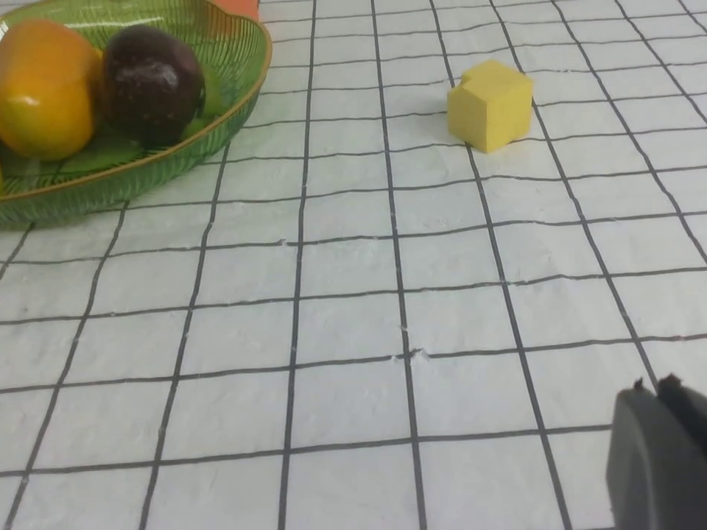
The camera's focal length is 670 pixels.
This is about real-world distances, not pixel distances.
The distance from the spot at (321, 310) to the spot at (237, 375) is 2.0 in.
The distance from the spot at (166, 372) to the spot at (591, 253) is 8.3 in.
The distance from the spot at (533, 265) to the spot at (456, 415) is 3.9 in.
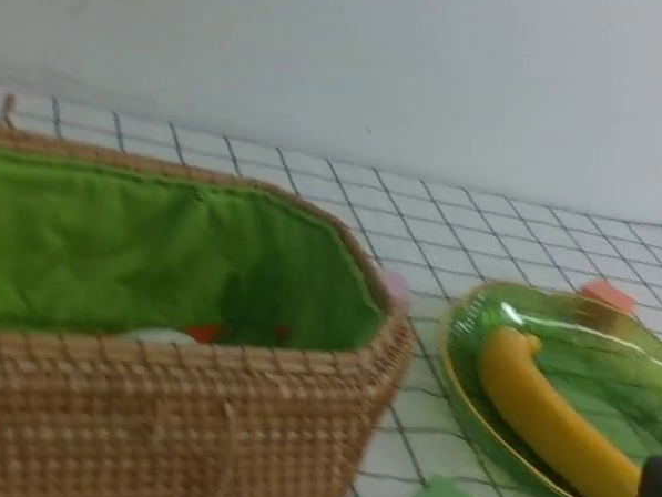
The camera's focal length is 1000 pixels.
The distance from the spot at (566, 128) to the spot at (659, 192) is 5.7 in.
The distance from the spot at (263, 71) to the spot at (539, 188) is 12.4 in.
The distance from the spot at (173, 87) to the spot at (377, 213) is 8.0 in.
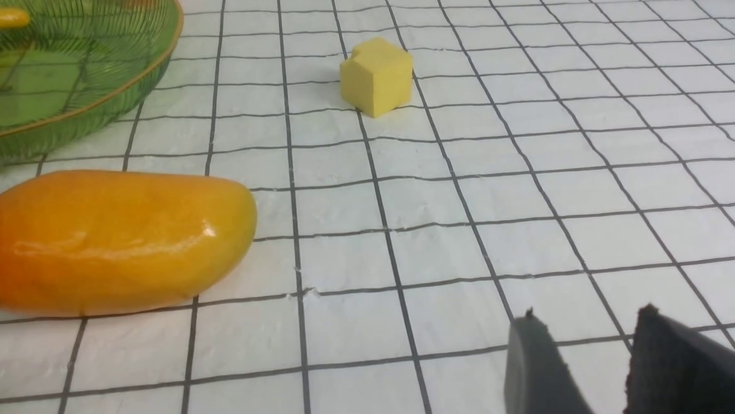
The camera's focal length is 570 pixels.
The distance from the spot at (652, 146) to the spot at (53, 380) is 14.6 in.
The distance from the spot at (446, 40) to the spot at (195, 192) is 12.3 in.
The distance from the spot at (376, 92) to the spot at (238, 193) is 5.9 in.
